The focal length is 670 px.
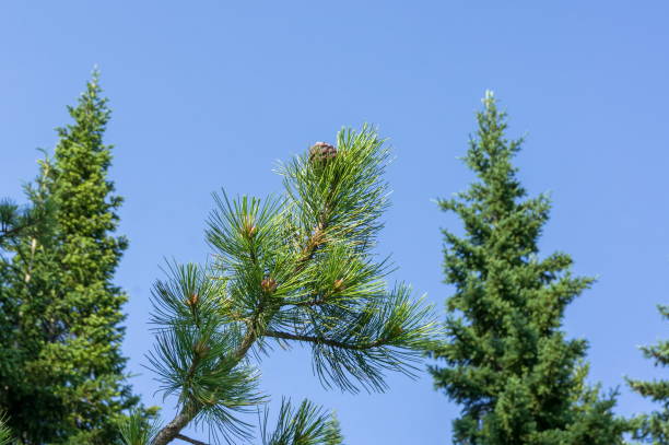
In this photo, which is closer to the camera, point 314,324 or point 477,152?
point 314,324

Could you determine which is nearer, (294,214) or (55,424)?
(294,214)

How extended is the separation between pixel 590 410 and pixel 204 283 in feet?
36.8

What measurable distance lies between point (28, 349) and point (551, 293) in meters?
12.0

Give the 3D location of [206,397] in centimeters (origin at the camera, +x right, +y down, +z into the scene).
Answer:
(-67, 91, 350)

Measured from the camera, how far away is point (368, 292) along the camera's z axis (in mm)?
3926

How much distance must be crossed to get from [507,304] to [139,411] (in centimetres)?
1263

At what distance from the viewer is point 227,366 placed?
3.57 m

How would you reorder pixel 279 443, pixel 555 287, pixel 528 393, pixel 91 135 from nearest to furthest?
pixel 279 443, pixel 528 393, pixel 555 287, pixel 91 135

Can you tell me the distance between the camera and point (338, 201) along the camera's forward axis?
4.23 m

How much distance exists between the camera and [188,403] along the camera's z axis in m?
3.56

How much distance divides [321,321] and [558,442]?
10.4m

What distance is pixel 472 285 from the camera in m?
15.0

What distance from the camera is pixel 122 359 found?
15812mm

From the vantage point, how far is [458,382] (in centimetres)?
1425

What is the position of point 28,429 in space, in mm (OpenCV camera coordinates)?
(-6543, 4425, 14406)

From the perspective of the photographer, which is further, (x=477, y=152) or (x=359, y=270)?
(x=477, y=152)

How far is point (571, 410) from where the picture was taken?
13914 millimetres

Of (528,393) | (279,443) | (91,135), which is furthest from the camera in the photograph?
(91,135)

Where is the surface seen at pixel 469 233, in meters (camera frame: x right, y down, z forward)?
(3.62, 0.29, 18.02)

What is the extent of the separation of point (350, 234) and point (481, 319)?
1205 centimetres

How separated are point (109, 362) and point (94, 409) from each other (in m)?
1.11

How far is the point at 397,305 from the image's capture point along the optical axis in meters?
3.90
